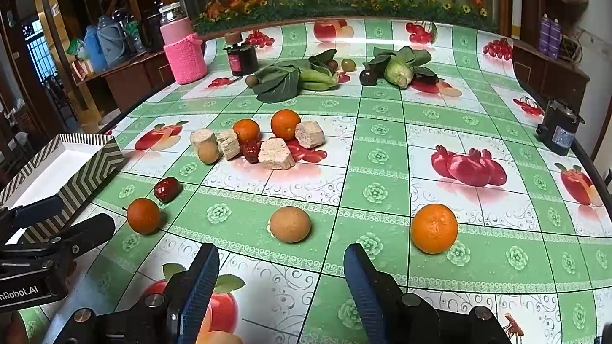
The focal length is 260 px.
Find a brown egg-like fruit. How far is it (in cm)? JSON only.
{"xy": [289, 223], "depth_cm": 17.4}
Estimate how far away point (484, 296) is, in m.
0.118
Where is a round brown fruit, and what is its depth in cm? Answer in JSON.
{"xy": [144, 217], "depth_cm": 19.9}
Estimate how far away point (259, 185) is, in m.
0.236
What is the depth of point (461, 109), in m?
0.283
